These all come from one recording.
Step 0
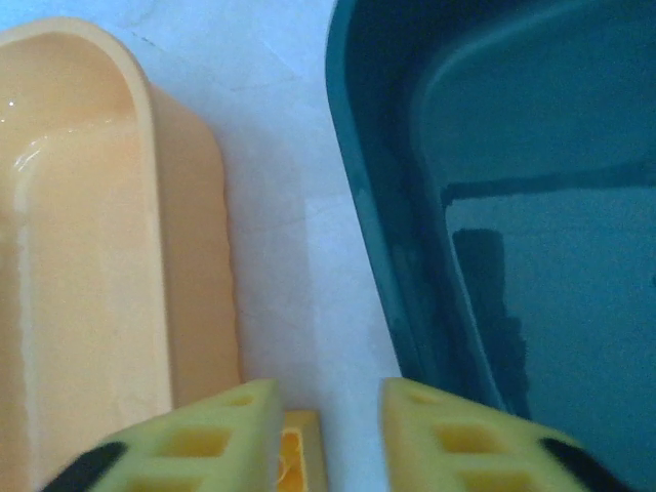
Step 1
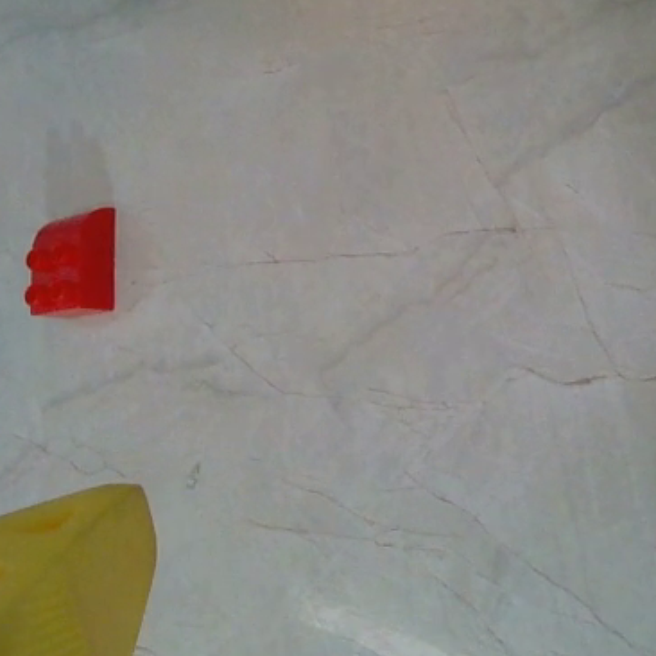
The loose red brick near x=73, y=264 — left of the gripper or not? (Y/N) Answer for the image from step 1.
Y.
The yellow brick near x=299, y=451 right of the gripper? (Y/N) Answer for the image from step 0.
N.
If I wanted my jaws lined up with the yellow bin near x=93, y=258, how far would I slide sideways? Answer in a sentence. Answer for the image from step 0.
Measured sideways from the fingers, the position of the yellow bin near x=93, y=258 is 12.4 cm left.
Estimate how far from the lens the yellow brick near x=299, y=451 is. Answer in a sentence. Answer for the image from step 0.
Measured from the camera, the yellow brick near x=299, y=451 is 15.4 cm away.
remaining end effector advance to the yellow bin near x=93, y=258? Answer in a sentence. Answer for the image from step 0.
The forward offset of the yellow bin near x=93, y=258 from the gripper's fingertips along the approach axis is 12.0 cm.
